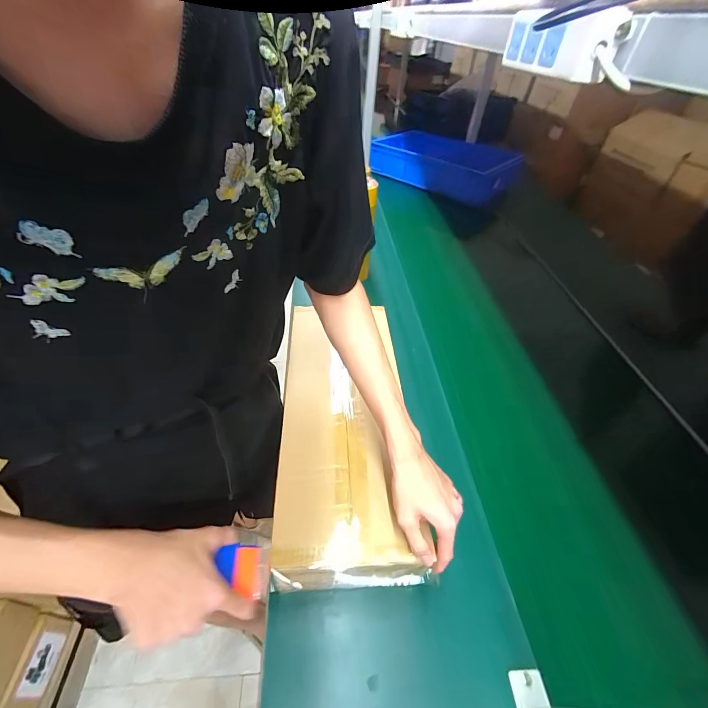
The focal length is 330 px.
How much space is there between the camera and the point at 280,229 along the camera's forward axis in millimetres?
299

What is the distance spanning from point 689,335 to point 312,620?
44.24 inches

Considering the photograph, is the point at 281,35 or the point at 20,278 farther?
the point at 281,35

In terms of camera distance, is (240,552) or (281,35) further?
(240,552)

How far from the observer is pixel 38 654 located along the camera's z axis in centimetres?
76.5

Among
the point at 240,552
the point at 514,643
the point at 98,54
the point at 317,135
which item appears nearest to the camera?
the point at 98,54

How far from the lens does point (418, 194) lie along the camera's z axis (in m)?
1.459

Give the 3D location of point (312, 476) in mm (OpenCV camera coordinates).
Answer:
(-57, 167, 458)

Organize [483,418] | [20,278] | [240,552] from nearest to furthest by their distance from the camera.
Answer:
[20,278], [240,552], [483,418]

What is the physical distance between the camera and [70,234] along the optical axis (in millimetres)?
184

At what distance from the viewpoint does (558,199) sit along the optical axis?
5.834ft

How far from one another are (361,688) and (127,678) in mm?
914

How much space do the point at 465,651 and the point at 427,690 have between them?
0.066m

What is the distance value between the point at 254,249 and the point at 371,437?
1.075ft

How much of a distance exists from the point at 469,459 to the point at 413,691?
33.5 centimetres

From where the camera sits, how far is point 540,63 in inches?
13.91

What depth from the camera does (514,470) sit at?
63.3cm

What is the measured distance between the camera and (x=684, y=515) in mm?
739

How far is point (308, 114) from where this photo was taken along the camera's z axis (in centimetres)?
25.8

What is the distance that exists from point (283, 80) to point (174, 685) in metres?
1.379

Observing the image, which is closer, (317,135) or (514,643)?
(317,135)

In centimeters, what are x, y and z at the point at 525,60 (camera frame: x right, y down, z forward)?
(19.4, -33.4, 37.6)

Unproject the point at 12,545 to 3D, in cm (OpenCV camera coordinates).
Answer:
(-25.7, 14.4, 24.8)
